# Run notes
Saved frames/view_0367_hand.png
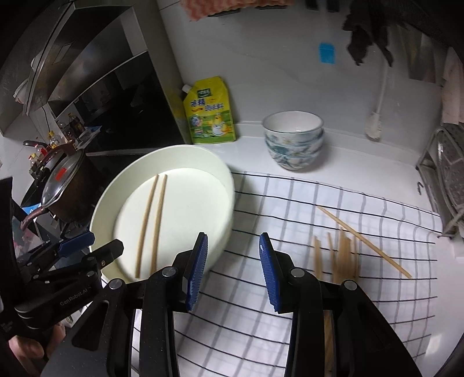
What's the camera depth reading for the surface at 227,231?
24.2 centimetres
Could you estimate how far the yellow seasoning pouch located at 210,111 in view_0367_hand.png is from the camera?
41.9 centimetres
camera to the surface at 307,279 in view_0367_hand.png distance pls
7.0 centimetres
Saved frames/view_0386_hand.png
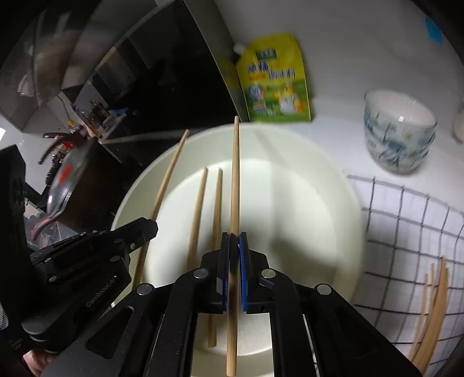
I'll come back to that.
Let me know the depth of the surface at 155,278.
21.1 centimetres
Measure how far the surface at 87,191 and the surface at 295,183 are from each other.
32.2 centimetres
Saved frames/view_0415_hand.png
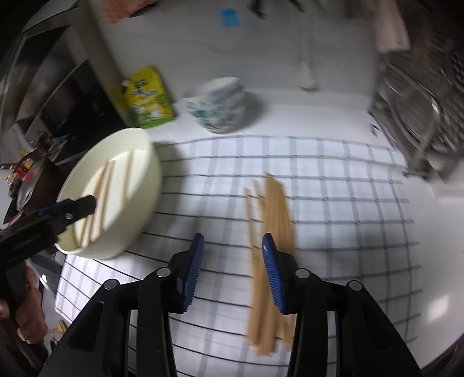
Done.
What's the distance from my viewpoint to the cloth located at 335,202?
24.0 centimetres
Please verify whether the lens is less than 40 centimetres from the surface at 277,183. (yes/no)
Yes
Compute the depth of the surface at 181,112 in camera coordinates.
47.5 centimetres
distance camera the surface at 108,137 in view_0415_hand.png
35.4 centimetres
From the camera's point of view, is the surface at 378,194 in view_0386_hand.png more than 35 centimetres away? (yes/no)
No
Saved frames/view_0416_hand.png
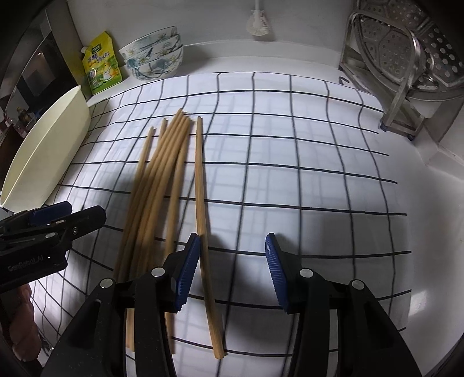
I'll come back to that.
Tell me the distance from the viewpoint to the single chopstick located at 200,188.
15.3 centimetres
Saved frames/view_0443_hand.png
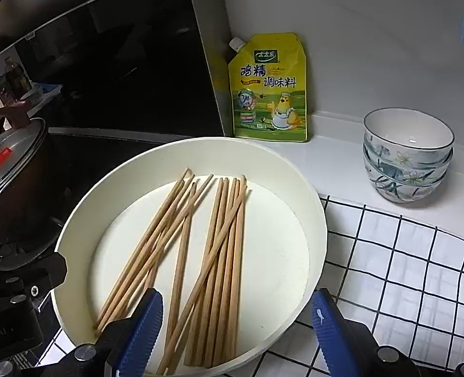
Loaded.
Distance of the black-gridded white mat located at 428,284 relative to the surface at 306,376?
17.2 centimetres
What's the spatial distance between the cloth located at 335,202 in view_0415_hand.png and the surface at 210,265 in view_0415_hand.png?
20.2 centimetres
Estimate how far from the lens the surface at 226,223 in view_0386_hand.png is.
22.2 centimetres
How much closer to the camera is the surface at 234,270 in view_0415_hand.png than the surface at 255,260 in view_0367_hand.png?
5.0 centimetres
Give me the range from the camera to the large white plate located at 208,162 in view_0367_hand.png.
33.9 centimetres
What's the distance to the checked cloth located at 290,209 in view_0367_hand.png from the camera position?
30.7 centimetres
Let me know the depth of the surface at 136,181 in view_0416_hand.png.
16.3 centimetres
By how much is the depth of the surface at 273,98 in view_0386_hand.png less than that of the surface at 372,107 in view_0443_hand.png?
11.7 centimetres
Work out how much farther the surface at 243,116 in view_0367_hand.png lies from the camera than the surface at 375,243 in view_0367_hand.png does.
19.9 centimetres
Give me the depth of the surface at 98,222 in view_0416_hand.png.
11.5 centimetres
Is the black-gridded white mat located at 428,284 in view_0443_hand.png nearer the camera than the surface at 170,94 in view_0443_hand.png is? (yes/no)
Yes
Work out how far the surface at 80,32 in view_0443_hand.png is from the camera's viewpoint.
44.9 centimetres
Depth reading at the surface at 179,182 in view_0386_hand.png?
28.4 centimetres
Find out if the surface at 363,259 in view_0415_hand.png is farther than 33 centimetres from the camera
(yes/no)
No
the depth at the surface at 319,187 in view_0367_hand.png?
29.6 centimetres
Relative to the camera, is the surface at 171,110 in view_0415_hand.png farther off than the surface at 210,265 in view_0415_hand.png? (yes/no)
Yes
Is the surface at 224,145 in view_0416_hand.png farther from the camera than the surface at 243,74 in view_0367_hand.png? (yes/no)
No
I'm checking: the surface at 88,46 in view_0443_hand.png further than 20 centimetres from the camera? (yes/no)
Yes
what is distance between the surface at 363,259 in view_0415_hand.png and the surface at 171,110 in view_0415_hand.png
55.4 centimetres
